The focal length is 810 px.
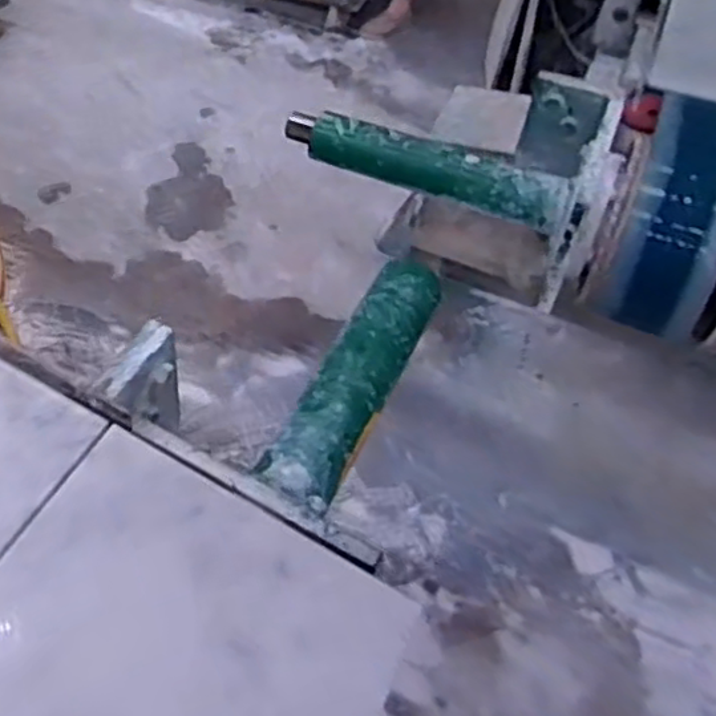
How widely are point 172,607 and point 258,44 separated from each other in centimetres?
240.4

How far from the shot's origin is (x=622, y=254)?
1.238 m

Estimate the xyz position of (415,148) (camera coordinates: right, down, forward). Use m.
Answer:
(0.087, -0.344, 1.317)

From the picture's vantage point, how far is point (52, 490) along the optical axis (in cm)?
70.7

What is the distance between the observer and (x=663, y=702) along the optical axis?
152.3 centimetres

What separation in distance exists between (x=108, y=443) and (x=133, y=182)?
151.4 cm

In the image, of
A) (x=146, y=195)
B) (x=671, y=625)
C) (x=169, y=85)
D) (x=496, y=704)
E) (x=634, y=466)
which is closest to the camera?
(x=496, y=704)

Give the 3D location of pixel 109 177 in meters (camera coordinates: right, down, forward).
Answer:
(-0.681, -0.491, 2.094)

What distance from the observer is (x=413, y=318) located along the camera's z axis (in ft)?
3.471

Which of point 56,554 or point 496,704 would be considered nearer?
point 56,554

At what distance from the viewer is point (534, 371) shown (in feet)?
6.444

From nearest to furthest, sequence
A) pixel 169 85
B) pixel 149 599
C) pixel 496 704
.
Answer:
pixel 149 599, pixel 496 704, pixel 169 85

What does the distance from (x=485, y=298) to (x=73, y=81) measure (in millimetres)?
1453

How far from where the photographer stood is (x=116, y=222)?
1983 millimetres

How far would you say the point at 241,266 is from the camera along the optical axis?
1.977 m

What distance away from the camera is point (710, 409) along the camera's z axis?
6.414ft

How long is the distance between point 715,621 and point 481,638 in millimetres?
400

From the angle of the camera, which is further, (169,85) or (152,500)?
(169,85)

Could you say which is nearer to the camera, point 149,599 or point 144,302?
point 149,599

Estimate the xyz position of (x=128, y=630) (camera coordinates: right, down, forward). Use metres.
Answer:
(-0.183, 0.204, 0.657)

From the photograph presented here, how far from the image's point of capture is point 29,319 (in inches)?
70.94

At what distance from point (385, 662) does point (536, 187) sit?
825 mm

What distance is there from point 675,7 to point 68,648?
151.4cm
